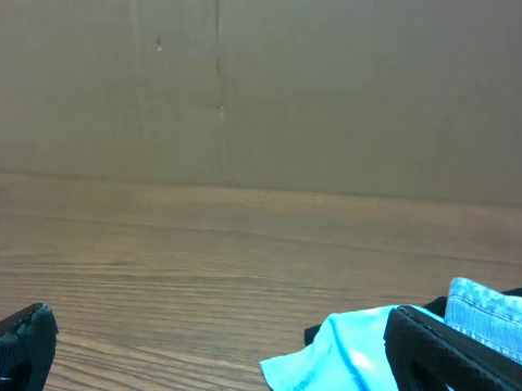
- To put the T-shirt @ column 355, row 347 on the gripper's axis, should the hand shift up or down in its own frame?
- Down
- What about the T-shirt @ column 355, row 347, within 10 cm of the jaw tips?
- No
